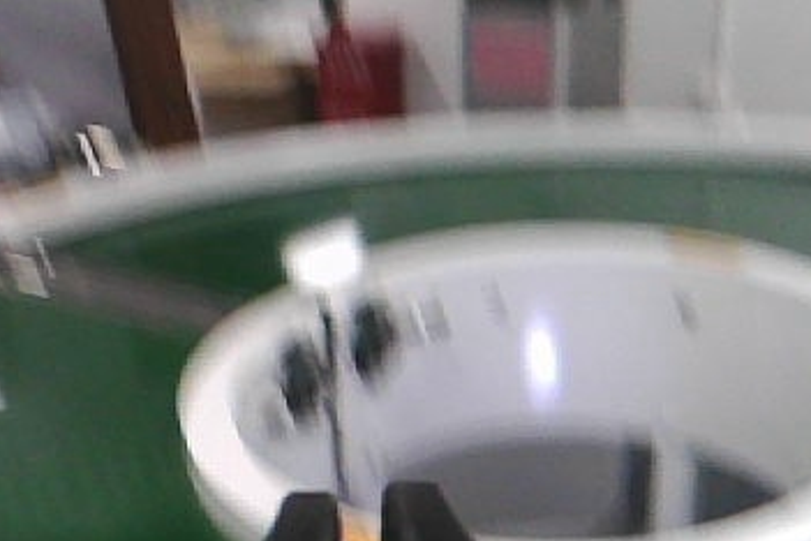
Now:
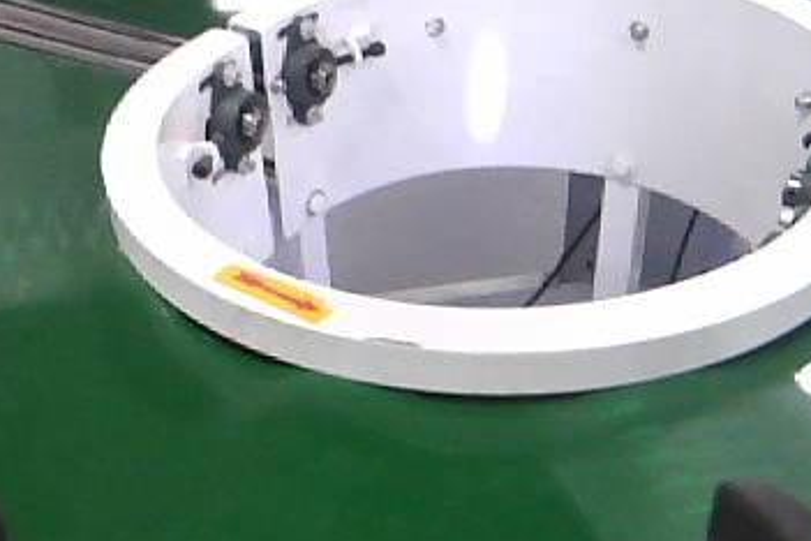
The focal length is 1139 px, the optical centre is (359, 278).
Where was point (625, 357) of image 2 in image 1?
out of view
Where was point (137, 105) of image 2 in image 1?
[215, 368]
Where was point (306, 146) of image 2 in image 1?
[373, 412]
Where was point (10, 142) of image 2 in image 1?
[102, 403]
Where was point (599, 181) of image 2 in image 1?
[657, 451]
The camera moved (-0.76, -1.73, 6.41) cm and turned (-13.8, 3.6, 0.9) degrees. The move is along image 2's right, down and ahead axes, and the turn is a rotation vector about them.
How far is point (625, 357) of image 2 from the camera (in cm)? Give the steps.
In image 1: out of view, so can't triangulate
Estimated depth ≈ 62.9 cm
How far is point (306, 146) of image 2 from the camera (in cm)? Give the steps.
In image 1: (373, 412)
Lens distortion: small
Corrected for the turn = (373, 412) rotated by (13.8, -3.6, -0.9) degrees = (301, 137)
Disparity in y = 137 − 146 = -9 px, too small to triangulate
Estimated depth ≈ 110.6 cm
